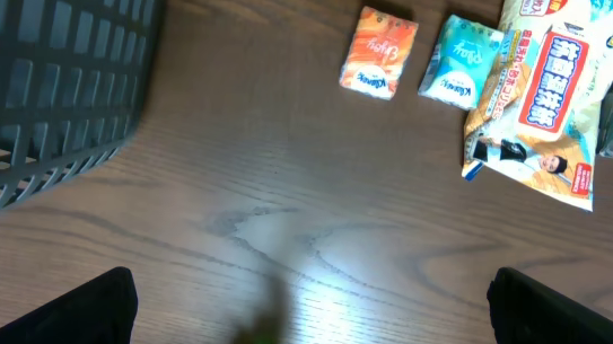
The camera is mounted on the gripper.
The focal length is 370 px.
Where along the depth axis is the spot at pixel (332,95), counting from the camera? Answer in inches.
14.4 inches

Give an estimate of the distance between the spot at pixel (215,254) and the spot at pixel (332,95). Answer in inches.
8.3 inches

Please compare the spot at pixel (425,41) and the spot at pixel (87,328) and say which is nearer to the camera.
The spot at pixel (87,328)

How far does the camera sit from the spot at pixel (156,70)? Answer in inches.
14.6 inches

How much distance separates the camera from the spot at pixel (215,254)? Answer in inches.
15.8 inches

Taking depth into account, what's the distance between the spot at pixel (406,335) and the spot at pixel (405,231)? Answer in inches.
4.6 inches

